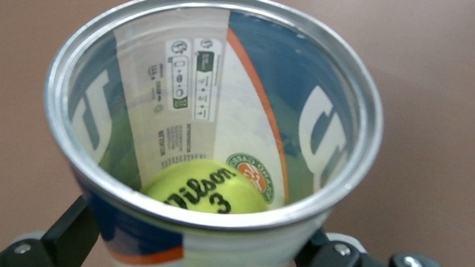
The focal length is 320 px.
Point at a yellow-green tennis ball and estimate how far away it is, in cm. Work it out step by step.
Position in the image: (207, 186)
Endpoints: (147, 184), (256, 187)
Apparent span = √((256 - 147)² + (187 - 184)²) = 109 px
Actual span ≈ 6.3 cm
Distance from the camera = focal length · actual span / apparent span = 320 · 6.3 / 109 = 18.5 cm
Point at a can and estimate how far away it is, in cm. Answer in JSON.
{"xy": [235, 78], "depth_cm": 15.9}
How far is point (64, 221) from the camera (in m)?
0.124
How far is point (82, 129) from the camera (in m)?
0.123
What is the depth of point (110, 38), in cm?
13.1
